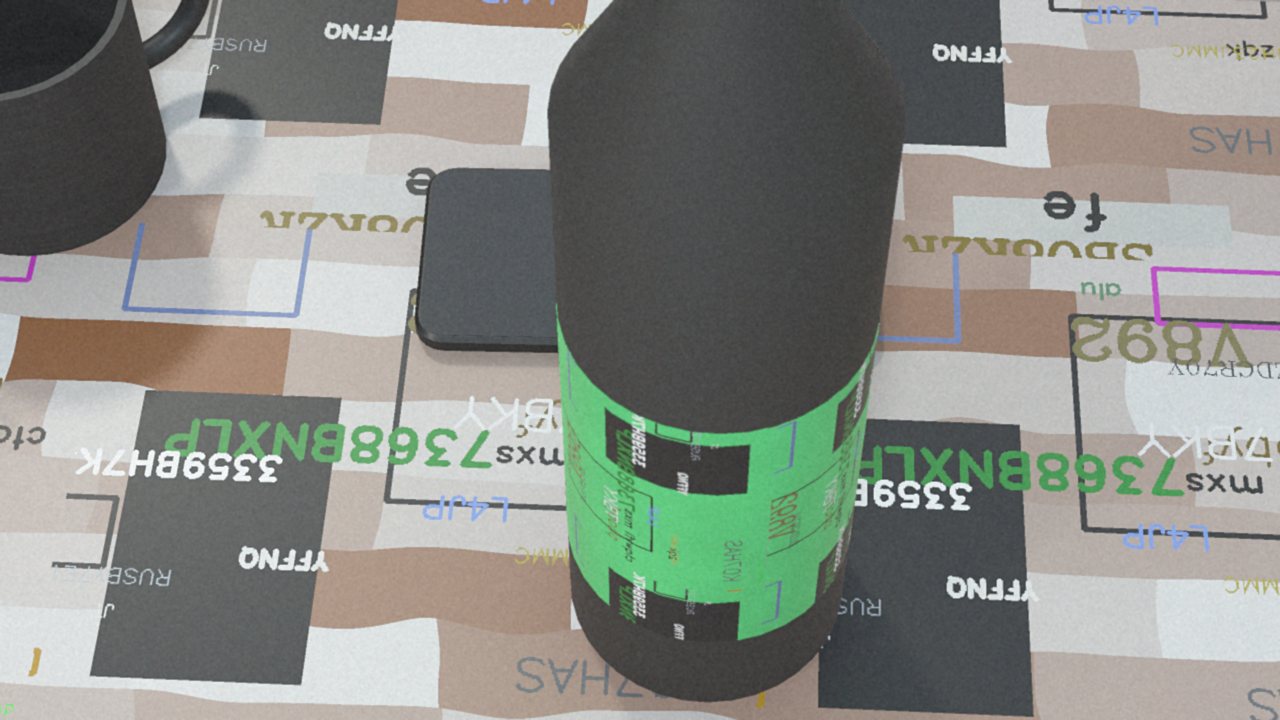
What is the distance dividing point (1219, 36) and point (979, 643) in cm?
28.1

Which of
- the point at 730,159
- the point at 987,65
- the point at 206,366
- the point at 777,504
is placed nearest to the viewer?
the point at 730,159

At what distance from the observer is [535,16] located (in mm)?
931

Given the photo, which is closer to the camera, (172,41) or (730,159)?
(730,159)

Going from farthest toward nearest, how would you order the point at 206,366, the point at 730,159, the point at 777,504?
the point at 206,366, the point at 777,504, the point at 730,159

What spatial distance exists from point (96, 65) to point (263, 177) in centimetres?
9.2

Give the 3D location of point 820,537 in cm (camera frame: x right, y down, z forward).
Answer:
(5.2, 5.1, 70.8)

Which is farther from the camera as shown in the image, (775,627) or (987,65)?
(987,65)

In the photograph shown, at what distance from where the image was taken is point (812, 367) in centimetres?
62.5

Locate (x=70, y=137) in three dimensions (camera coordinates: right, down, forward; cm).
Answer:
(-19.2, -7.5, 82.5)

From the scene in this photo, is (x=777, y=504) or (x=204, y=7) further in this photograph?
(x=204, y=7)

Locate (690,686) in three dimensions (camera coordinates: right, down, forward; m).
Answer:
(0.016, 0.101, 0.759)

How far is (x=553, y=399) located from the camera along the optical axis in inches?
32.73

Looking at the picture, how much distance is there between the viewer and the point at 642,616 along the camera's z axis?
731mm

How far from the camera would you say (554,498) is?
2.654ft

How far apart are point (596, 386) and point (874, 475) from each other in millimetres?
192

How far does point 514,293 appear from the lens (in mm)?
846

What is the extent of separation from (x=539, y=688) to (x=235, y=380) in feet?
0.519

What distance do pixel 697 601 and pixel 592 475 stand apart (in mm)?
55

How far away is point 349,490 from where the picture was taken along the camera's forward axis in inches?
31.93

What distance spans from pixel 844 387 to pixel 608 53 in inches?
4.89

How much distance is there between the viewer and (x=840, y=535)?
2.376 ft

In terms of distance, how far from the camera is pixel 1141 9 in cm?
93.2
